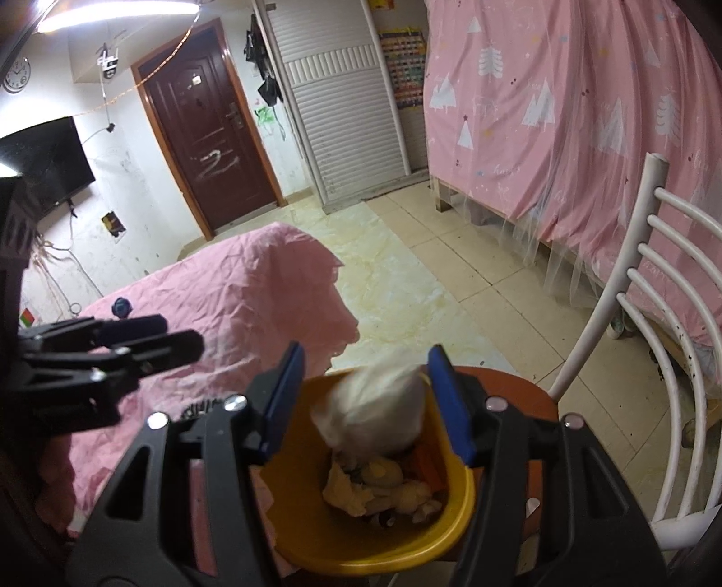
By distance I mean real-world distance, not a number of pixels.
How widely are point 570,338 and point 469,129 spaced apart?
1.04 m

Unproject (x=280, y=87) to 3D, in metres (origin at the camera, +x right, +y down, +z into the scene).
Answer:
(-0.568, -1.313, 1.449)

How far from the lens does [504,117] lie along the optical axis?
0.93 meters

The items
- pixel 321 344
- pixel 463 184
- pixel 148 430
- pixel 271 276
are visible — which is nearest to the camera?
pixel 148 430

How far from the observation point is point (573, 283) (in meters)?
0.83

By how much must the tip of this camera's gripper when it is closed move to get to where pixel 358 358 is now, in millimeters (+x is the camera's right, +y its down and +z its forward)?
(-31, 255, 952)

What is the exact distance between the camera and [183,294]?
0.29m

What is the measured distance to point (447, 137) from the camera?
129.5cm

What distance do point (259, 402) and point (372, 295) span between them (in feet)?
4.12

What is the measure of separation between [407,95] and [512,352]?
193.2cm

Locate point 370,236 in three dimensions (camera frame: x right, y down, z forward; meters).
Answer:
(0.029, -0.301, 1.725)

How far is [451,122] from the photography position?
1.22m

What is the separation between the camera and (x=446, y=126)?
4.154ft

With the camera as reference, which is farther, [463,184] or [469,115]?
[463,184]

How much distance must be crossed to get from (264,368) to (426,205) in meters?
1.83

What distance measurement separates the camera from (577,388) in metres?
0.72

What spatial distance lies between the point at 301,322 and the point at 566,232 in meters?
0.98

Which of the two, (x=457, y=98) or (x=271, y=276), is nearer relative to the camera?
(x=271, y=276)

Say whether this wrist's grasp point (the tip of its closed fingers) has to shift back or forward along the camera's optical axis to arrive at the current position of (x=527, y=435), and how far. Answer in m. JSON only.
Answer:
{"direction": "back", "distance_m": 0.069}

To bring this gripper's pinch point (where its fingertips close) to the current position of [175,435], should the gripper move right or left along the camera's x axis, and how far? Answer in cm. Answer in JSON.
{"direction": "left", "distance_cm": 5.8}

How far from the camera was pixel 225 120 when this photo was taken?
1920 millimetres

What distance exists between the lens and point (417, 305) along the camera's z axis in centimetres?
121.6

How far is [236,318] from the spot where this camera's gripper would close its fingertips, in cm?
16.9

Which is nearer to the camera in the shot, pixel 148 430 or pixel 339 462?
pixel 148 430

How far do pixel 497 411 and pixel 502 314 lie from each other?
43.96 inches

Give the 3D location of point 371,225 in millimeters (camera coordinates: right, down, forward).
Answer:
(34, -396, 1827)

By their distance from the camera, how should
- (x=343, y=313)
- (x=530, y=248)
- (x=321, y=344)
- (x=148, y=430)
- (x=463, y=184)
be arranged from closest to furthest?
(x=148, y=430), (x=321, y=344), (x=343, y=313), (x=530, y=248), (x=463, y=184)
